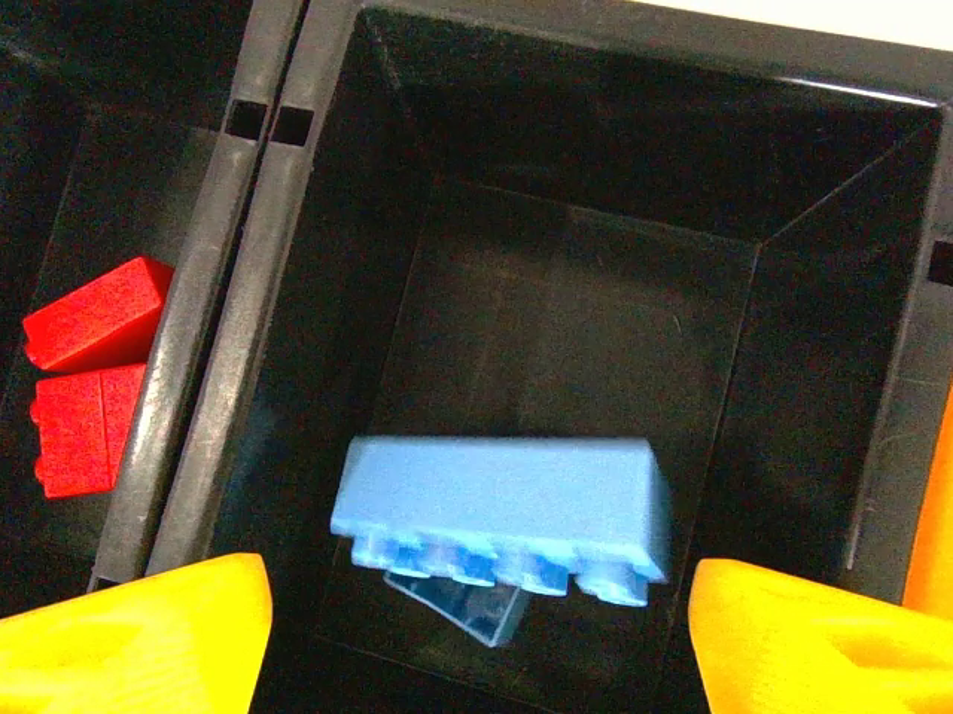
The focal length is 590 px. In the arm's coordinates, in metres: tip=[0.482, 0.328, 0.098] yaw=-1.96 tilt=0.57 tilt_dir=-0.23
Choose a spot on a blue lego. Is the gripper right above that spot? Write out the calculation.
Blue lego: pixel (499, 499)
Spot straight below the gripper: (493, 557)
Gap right in the picture ~ 0.002 m
Gap up in the picture ~ 0.012 m
Picture right, in the arm's axes = (cos(yaw), sin(yaw)) = (cos(-1.96), sin(-1.96)) = (-0.379, -0.925)
Picture up, in the arm's axes = (-sin(yaw), cos(yaw)) = (0.925, -0.379)
Move = gap right * picture right + gap up * picture up = 0.002 * (-0.379, -0.925) + 0.012 * (0.925, -0.379) = (0.010, -0.006) m
Goal = tip + move = (0.482, 0.328) + (0.010, -0.006) = (0.492, 0.322) m
Length of the move = sqrt(0.010**2 + (-0.006)**2) = 0.012 m
Lined up (within 0.02 m)? 0.012 < 0.02, so yes
